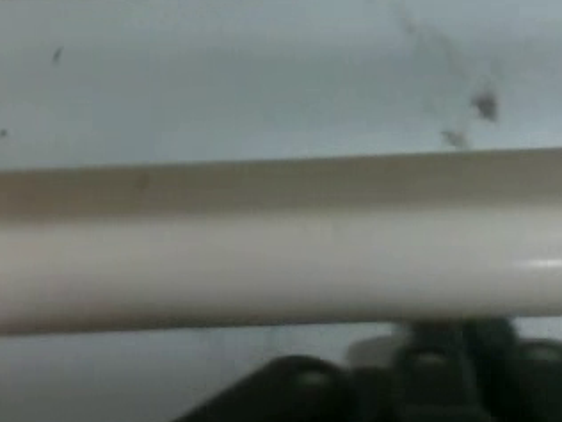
camera depth of the cream handle bar seen at (264,259) (inches)	4.9
depth to pixel (427,219) (inches)	4.9
pixel (484,98) distance from viewpoint (inches)	10.4
range to pixel (100,75) (inches)	10.5
depth at pixel (326,280) (inches)	4.9
